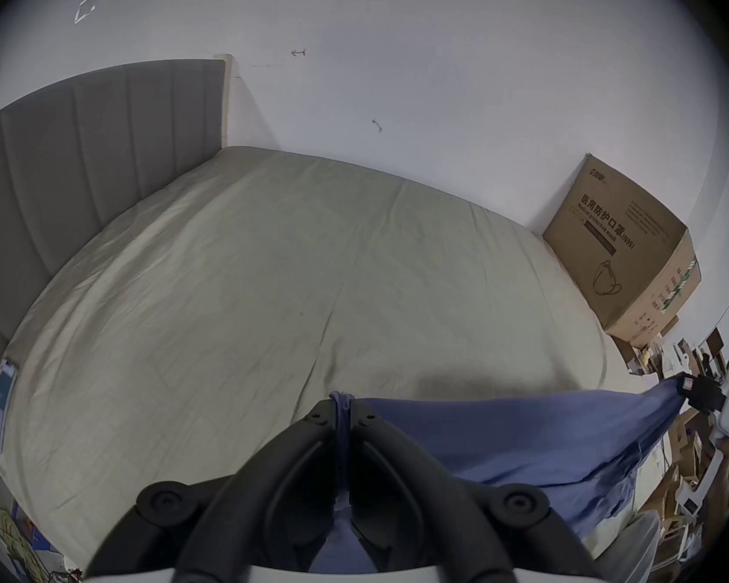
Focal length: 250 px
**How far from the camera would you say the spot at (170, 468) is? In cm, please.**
14.8 cm.

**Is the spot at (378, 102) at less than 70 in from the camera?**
Yes.

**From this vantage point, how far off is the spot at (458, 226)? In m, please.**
0.697 m.

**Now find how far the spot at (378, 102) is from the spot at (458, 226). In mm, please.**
521 mm.

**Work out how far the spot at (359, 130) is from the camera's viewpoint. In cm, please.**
79.3 cm.

